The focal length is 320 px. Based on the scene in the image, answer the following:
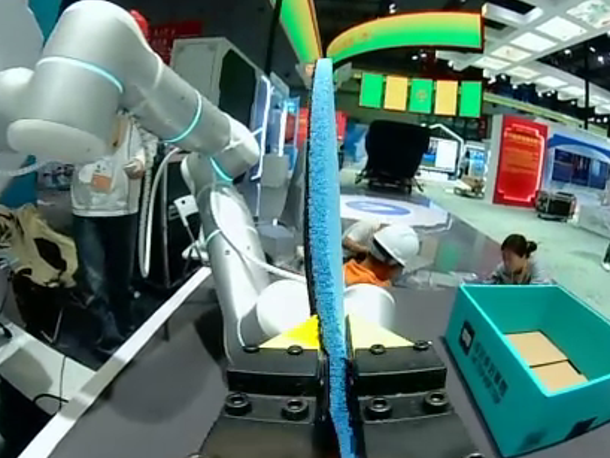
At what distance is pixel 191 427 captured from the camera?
0.378 meters

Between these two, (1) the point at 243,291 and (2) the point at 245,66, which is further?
(2) the point at 245,66

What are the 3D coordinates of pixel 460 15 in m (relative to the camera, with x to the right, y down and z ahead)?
(3.560, -4.956, 5.500)

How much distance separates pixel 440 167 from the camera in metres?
7.253

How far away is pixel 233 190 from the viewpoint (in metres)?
0.612

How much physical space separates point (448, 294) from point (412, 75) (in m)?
7.398

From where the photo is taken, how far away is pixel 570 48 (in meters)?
4.922

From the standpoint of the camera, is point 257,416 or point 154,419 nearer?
point 257,416

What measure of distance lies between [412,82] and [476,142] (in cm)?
221.3

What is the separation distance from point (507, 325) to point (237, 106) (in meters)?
5.712

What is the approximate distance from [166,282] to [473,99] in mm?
7776

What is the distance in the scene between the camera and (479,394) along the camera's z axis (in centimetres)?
43.4

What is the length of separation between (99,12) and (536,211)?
798.3 centimetres

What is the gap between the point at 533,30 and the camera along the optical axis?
487.5 cm

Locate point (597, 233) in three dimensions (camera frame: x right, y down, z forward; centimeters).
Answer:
(596.8, 26.9, 444.4)

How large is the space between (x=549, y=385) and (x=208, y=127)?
0.805 m

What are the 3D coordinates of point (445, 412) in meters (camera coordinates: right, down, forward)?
(0.036, 0.050, 0.069)

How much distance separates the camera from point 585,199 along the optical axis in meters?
5.202

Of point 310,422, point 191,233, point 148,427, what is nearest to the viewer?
point 310,422

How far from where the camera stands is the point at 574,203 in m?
5.196

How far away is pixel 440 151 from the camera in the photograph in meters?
7.185

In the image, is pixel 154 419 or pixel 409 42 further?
pixel 409 42

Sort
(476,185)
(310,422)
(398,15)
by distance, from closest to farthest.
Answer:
1. (310,422)
2. (398,15)
3. (476,185)
